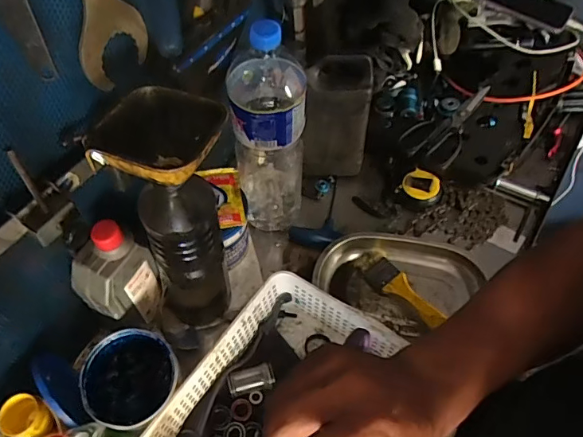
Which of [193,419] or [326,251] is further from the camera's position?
[326,251]

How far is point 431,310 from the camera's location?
0.573 metres

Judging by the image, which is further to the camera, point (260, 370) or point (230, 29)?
point (260, 370)

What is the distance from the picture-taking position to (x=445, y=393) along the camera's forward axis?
305mm

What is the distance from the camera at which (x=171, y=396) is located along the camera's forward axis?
470 millimetres

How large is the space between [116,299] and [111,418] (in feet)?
0.428

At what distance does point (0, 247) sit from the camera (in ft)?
1.233

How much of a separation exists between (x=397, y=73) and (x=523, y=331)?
0.554 meters

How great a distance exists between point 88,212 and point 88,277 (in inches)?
2.66

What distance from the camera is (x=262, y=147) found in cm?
52.6

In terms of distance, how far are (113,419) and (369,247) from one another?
1.265ft

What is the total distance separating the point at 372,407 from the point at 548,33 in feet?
2.450

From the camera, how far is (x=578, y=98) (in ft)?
2.496

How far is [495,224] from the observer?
26.58 inches

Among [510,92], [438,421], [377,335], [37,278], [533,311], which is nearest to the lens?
[438,421]

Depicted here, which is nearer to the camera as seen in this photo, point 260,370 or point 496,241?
point 260,370

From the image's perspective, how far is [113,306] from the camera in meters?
0.485

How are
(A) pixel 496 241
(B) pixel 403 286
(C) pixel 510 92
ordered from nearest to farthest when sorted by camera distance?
(B) pixel 403 286
(A) pixel 496 241
(C) pixel 510 92

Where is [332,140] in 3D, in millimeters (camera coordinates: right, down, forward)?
(59, -114, 686)

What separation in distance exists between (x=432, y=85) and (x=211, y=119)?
1.616 ft

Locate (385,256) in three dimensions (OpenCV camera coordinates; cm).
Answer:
(12.7, 5.3, 64.2)

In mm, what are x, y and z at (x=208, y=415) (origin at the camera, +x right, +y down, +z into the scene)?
(-94, 223, 510)

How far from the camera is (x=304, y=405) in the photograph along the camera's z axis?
26.3 cm
